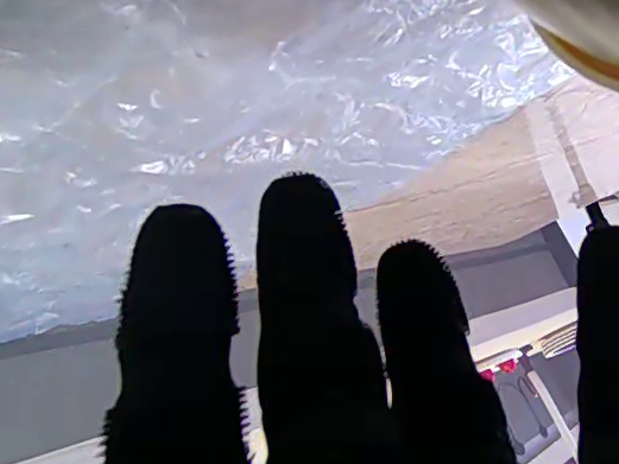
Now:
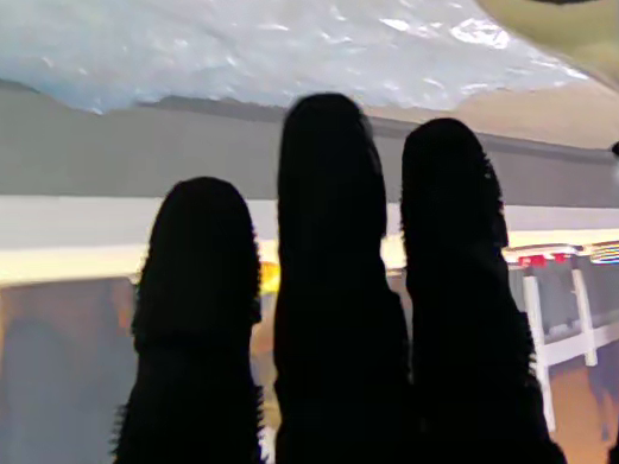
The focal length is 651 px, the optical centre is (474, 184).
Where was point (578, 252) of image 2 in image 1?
[526, 352]
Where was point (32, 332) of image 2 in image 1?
out of view
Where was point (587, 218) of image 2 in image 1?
[527, 314]
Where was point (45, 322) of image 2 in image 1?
out of view
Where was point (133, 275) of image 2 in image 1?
out of view
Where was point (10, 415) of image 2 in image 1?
out of view
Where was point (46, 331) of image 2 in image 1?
out of view
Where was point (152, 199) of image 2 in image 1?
out of view
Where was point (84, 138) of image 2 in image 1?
out of view
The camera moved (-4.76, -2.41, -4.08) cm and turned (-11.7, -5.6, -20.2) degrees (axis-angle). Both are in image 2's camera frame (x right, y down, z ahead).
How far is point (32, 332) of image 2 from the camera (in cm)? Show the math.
In image 1: out of view, so can't triangulate
Depth by eye ≈ 38.3 cm
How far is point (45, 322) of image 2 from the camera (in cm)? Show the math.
In image 1: out of view, so can't triangulate
Depth by eye ≈ 39.0 cm
